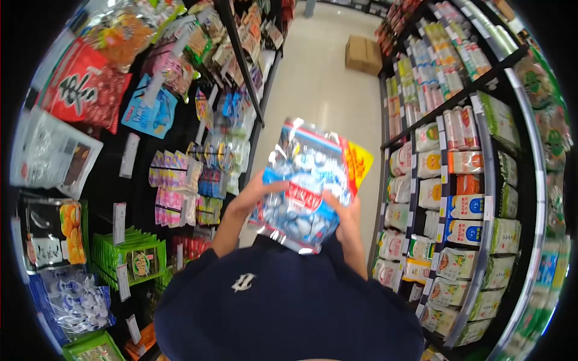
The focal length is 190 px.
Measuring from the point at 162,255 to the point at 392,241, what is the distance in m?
1.405

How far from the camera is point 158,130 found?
484 millimetres

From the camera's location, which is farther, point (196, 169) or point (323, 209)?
point (196, 169)

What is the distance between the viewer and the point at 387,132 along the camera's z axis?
149.3 centimetres

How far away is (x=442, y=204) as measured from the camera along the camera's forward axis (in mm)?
724

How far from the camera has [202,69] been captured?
2.535 feet

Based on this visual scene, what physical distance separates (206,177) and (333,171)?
2.890 ft

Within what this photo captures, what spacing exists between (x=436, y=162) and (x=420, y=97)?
17.78 inches

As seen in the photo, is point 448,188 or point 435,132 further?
point 435,132

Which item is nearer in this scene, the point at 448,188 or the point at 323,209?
the point at 323,209

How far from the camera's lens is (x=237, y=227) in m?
0.406

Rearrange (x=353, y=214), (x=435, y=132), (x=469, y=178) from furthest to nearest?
(x=435, y=132), (x=469, y=178), (x=353, y=214)

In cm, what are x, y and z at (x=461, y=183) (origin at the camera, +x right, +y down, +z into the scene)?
(86.6, -4.5, 67.1)

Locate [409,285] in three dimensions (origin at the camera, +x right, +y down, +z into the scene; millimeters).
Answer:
(765, 617, 952)

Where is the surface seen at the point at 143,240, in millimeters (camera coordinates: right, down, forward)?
(-527, 168, 469)

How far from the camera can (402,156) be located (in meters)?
1.221

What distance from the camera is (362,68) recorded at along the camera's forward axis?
146.7 centimetres

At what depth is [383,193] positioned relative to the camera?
144.8 cm

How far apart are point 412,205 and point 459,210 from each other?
0.373 metres

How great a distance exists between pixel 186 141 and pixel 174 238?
0.601 metres

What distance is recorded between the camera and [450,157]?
69.0 cm

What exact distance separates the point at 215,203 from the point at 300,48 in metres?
1.717

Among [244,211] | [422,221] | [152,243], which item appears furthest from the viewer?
[422,221]
